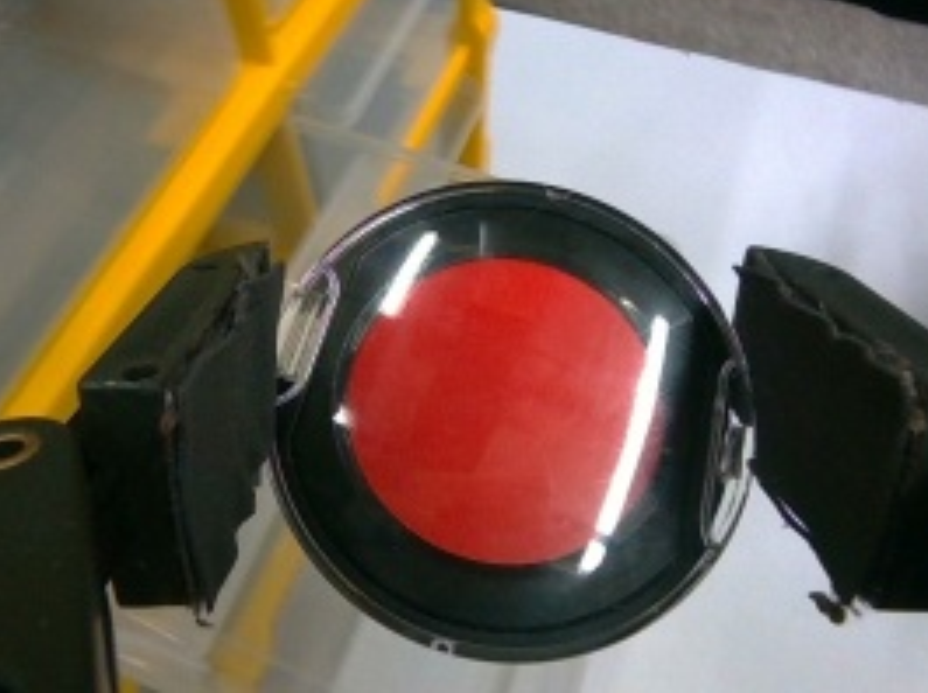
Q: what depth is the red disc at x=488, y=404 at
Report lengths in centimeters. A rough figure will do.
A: Approx. 8 cm.
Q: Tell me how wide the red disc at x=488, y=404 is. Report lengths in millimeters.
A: Approx. 33 mm.
